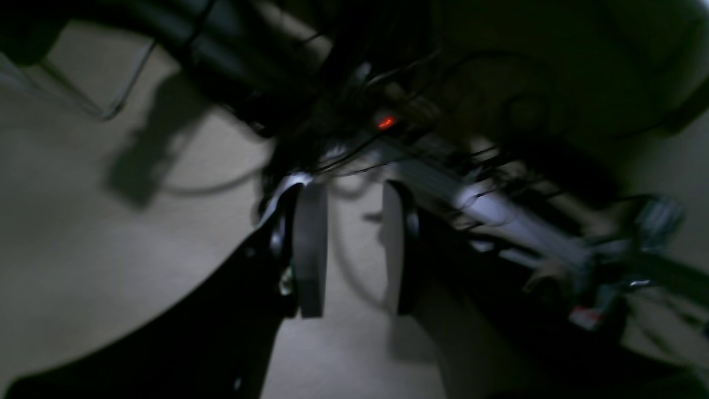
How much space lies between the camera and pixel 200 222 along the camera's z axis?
25.1 centimetres

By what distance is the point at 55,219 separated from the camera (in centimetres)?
25.6

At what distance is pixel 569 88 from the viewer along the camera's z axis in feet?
0.792

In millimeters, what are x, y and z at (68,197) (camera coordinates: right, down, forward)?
(-236, -2, 253)

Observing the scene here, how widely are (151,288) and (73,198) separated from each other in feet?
0.318

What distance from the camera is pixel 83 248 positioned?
25.8 cm

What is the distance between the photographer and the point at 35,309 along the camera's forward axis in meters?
0.270

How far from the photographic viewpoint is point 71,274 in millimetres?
262

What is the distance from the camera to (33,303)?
0.269 metres

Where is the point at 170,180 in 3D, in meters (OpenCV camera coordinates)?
(-0.147, -0.015, 0.248)

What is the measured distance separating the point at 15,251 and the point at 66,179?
8.4 centimetres

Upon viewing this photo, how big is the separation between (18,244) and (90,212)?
0.252 ft

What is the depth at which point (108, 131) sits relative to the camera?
245 millimetres

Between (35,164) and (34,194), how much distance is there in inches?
1.00

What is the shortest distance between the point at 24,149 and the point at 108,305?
0.479ft

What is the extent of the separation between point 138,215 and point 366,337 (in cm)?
21.3

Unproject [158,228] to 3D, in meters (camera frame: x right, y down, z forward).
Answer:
(-0.159, 0.023, 0.252)

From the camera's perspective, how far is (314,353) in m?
0.263
